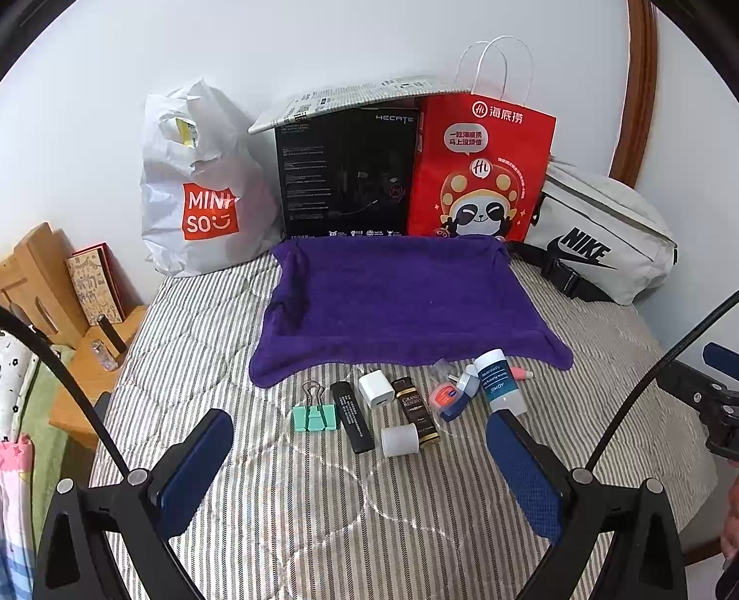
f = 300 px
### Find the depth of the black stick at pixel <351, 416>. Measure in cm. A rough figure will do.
28 centimetres

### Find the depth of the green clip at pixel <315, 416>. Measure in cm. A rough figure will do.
27 centimetres

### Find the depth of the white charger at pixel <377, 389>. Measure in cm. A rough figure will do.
29 centimetres

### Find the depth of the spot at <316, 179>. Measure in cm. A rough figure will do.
44 centimetres

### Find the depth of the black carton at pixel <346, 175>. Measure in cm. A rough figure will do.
44 centimetres

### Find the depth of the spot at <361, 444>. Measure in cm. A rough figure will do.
26 centimetres

